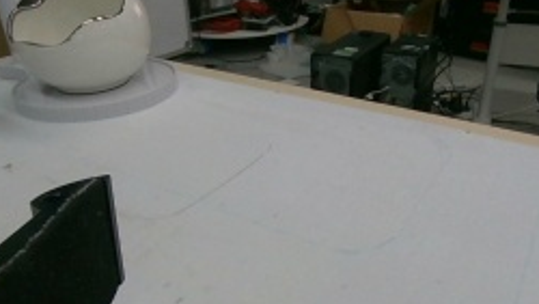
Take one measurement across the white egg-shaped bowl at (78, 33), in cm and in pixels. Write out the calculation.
Actual size ≈ 12.7 cm
Edges: (23, 68), (143, 8)
Apparent size = sqrt((143 - 23)^2 + (68 - 8)^2) = 134 px
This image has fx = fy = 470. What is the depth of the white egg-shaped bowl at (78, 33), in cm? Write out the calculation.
Depth = focal length * actual size / apparent size = 470 * 12.7 / 134 = 44.5 cm
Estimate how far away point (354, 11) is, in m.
2.619
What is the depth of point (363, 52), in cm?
162.2
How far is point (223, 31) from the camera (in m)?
2.818
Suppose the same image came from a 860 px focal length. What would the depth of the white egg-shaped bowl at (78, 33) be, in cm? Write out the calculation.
Depth = focal length * actual size / apparent size = 860 * 12.7 / 134 = 81.5 cm
